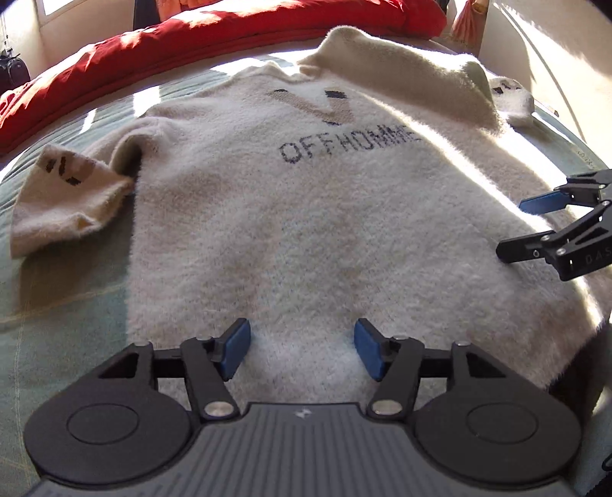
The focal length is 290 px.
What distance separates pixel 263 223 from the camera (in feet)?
0.676

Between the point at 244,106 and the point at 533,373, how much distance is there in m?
0.412

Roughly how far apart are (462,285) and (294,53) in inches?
24.47

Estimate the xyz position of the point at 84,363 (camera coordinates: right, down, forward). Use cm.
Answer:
(-15.0, 7.2, 14.3)

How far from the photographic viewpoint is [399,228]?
20.2cm

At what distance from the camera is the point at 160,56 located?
1.714ft

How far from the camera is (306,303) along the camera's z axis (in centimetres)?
16.9

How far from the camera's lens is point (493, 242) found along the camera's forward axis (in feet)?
0.634

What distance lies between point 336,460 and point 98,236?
0.854ft

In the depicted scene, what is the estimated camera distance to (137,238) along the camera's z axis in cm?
19.5

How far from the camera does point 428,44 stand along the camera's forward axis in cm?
70.6

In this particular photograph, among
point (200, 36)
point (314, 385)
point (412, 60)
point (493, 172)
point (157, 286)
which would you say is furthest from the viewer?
point (200, 36)

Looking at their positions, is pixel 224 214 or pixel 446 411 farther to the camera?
pixel 224 214

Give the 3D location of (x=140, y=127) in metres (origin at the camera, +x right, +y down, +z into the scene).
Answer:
(-0.195, -0.158, 0.275)

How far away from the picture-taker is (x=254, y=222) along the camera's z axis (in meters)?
0.207

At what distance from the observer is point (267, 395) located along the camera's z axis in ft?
0.452

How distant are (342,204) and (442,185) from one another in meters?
0.100

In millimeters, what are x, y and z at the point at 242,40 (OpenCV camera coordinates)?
(-160, -572, 576)

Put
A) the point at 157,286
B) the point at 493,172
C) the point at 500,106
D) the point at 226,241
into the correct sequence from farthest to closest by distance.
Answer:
1. the point at 500,106
2. the point at 493,172
3. the point at 226,241
4. the point at 157,286

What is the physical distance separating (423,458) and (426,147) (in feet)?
0.953

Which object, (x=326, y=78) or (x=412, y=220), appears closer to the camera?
(x=412, y=220)

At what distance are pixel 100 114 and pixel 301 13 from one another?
57.8 centimetres

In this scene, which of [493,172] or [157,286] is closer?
[157,286]
